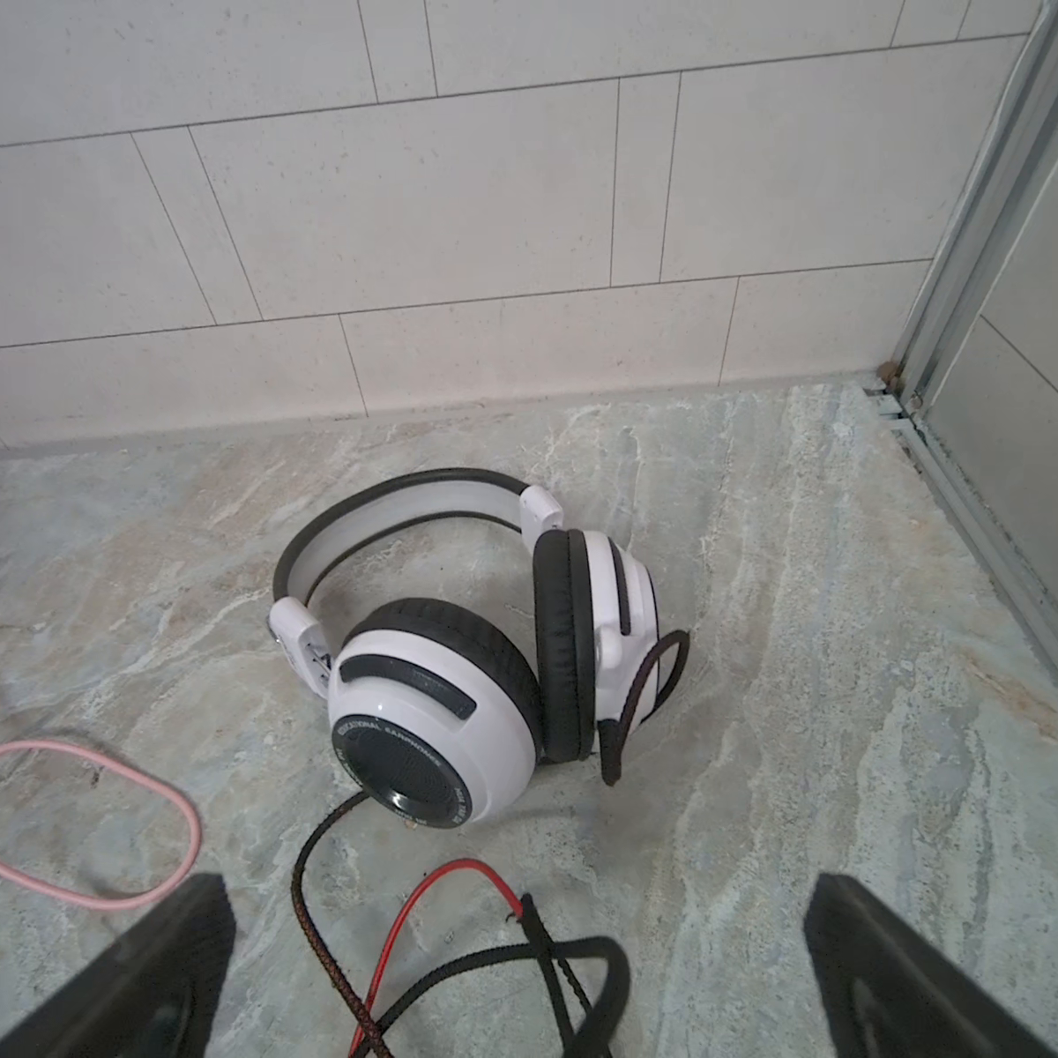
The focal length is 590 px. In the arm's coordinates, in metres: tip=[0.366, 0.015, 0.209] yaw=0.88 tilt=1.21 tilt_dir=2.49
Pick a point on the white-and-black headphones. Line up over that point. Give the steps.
White-and-black headphones: at (447, 718)
Going straight down, the gripper lands at: (552, 1053)
Offset right in the image ≈ -0.032 m
Offset up in the image ≈ 0.088 m
Image right, in the arm's axes = (cos(yaw), sin(yaw)) = (cos(0.88), sin(0.88)) = (0.637, 0.771)
Image up, in the arm's axes = (-sin(yaw), cos(yaw)) = (-0.771, 0.637)
Move = offset right × image right + offset up × image up = -0.032 × (0.637, 0.771) + 0.088 × (-0.771, 0.637) = (-0.088, 0.031) m
New position = tip + move = (0.366, 0.015) + (-0.088, 0.031) = (0.278, 0.046) m
Length of the move = √((-0.088)² + 0.031²) = 0.093 m
Lined up before the move (within 0.02 m)? 0.093 ≥ 0.02, so no
